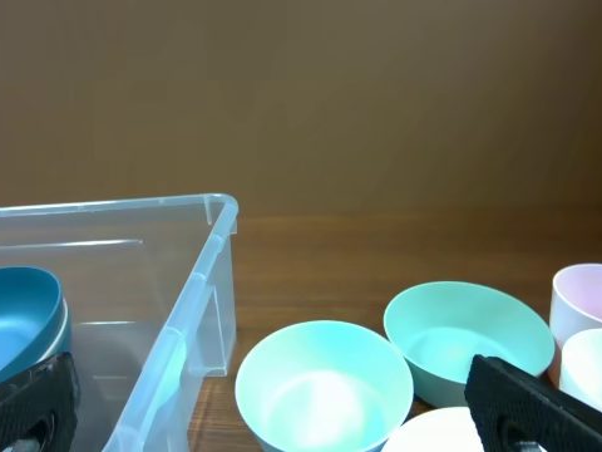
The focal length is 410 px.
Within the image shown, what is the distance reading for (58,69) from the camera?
1.816ft

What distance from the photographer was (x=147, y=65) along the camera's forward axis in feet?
1.796

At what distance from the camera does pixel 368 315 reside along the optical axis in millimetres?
408

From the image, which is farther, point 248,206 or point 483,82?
point 248,206

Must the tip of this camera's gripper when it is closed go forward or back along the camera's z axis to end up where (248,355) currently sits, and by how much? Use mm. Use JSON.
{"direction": "forward", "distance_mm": 202}

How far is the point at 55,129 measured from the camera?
0.593m

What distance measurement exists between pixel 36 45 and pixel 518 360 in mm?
679

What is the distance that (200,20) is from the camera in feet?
1.707

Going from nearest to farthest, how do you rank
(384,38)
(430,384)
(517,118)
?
(430,384) → (384,38) → (517,118)

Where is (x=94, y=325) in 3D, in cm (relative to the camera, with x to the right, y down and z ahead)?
(-21.4, 10.4, 41.2)

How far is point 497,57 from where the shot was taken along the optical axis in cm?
52.9

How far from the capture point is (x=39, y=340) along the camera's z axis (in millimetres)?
282

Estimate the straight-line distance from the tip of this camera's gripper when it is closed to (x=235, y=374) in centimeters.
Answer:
26.9

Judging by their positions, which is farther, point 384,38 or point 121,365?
point 384,38

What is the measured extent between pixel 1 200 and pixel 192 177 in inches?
13.16

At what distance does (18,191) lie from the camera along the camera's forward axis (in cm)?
64.2

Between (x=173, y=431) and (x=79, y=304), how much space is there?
219 millimetres

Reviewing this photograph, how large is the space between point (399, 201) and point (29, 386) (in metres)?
0.588

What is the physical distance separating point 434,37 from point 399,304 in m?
0.360

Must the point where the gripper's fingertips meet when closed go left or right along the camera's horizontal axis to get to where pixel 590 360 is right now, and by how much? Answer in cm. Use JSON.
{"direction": "right", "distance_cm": 18.0}

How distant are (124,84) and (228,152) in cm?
17.2

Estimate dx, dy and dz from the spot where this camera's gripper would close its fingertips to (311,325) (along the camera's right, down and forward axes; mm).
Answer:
(13, 46, 234)

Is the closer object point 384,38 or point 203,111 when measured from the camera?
point 384,38

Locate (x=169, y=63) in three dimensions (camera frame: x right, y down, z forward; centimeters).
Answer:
(-17.9, -22.2, 54.6)

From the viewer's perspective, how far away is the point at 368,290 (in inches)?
17.57

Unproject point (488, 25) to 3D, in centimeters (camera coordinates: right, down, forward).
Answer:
(23.3, -25.0, 51.3)

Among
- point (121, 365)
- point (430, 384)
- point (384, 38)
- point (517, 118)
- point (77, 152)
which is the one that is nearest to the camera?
point (430, 384)
